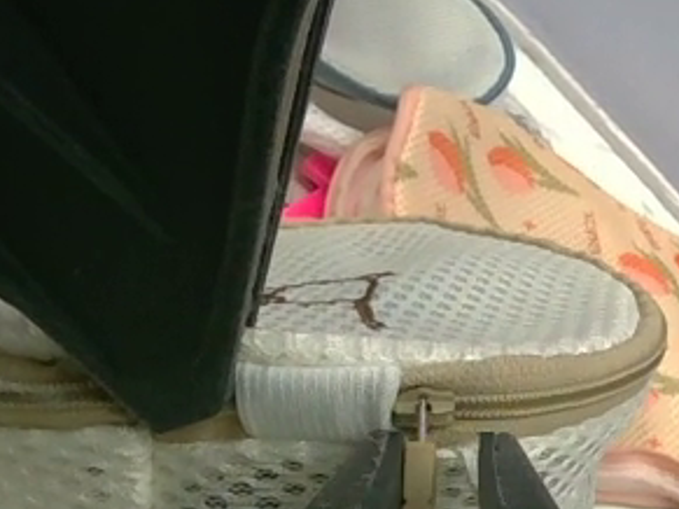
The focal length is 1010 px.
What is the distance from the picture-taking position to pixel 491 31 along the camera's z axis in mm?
535

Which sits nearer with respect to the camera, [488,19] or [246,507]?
[246,507]

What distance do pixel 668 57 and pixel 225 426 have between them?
583mm

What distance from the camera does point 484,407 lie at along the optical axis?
0.494ft

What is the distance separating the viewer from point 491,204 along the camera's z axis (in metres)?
0.436

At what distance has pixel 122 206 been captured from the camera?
0.124 meters

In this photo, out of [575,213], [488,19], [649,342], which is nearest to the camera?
[649,342]

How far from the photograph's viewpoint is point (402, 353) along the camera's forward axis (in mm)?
151

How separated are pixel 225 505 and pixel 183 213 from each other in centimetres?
4.9

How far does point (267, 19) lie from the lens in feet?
0.348

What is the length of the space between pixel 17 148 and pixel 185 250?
22 millimetres

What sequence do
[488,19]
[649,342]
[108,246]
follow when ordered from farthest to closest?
[488,19] > [649,342] > [108,246]

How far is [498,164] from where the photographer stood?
1.463 feet

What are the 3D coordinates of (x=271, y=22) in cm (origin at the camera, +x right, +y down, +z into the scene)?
(-0.6, -2.3, 10.6)

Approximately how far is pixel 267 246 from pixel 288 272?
0.224ft

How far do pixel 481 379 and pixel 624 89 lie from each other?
0.578 m

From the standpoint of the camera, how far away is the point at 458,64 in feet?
1.666

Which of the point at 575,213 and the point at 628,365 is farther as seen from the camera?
the point at 575,213

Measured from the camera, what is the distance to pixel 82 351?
0.140m

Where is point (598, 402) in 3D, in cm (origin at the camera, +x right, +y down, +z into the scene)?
(4.3, 2.5, 16.3)

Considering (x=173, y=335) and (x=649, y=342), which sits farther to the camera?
(x=649, y=342)

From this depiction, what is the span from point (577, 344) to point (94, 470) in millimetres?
79

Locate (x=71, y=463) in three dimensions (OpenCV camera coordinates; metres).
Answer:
(-0.039, 0.031, 0.155)
